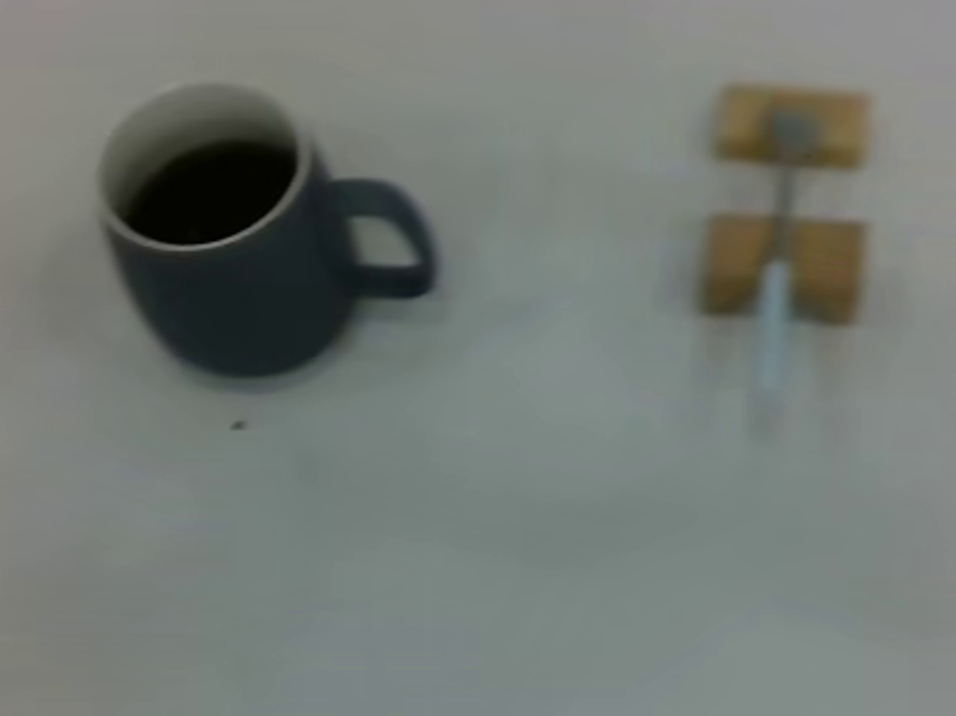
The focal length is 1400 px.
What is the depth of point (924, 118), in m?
0.610
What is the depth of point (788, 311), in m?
0.569
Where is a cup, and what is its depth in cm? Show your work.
Pixel: (277, 300)
Edge pixels: (176, 87), (328, 342)
Size in the image = √((328 − 176)² + (342 − 87)²) = 297 px
Actual size ≈ 11.1 cm
Distance from the camera = focal length × actual size / size in the image = 1400 × 11.1 / 297 = 52.3 cm
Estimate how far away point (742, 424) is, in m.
0.554
